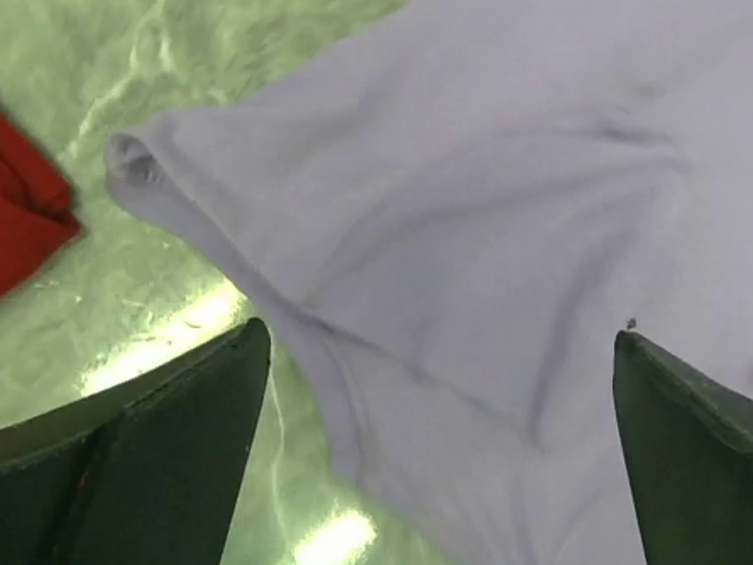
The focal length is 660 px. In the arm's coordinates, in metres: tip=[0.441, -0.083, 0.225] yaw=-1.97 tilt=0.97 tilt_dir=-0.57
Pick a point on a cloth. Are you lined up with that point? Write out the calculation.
Cloth: at (701, 112)
Where the gripper would land if lowered straight down: (362, 322)
Error right in the image ≈ 0.206 m
Error up in the image ≈ 0.131 m
Image right, in the arm's axes = (cos(yaw), sin(yaw)) = (cos(-1.97), sin(-1.97)) = (-0.389, -0.921)
Image up, in the arm's axes = (-sin(yaw), cos(yaw)) = (0.921, -0.389)
Move = error right × image right + error up × image up = 0.206 × (-0.389, -0.921) + 0.131 × (0.921, -0.389) = (0.041, -0.241) m
New position = tip + move = (0.441, -0.083) + (0.041, -0.241) = (0.482, -0.324) m
Distance to move = √(0.041² + (-0.241)²) = 0.244 m
Lined up (within 0.02 m)? 0.244 ≥ 0.02, so no
